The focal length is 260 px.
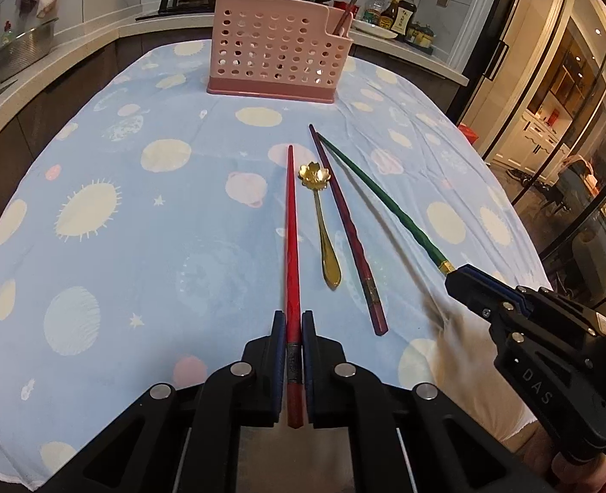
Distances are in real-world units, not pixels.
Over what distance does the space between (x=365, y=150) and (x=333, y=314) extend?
202 mm

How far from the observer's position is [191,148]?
220mm

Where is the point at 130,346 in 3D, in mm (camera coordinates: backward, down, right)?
(-118, 56, -97)

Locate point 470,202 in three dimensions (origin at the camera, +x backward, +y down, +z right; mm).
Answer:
(-286, -56, 215)

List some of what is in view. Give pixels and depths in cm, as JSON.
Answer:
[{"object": "gold flower-bowl spoon", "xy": [322, 228], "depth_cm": 20.0}, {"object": "dark maroon chopstick", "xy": [349, 232], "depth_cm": 20.2}, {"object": "light blue cloth", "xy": [122, 237], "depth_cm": 15.4}, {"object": "red chopstick", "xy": [292, 228], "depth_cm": 19.1}]

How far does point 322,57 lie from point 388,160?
16.6cm

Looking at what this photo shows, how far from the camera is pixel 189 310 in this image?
141mm

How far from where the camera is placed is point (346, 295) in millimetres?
171

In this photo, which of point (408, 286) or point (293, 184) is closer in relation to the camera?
point (408, 286)

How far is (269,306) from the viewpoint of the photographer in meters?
0.155

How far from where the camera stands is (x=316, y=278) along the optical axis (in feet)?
0.571

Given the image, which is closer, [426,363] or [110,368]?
[110,368]

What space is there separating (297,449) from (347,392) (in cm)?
7.5

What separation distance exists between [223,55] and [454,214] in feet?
1.106

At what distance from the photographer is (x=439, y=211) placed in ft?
0.831

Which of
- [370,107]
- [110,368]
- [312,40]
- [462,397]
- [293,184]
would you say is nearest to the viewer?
[110,368]

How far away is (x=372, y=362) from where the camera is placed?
0.148 meters

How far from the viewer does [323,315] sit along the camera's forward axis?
15.9 centimetres
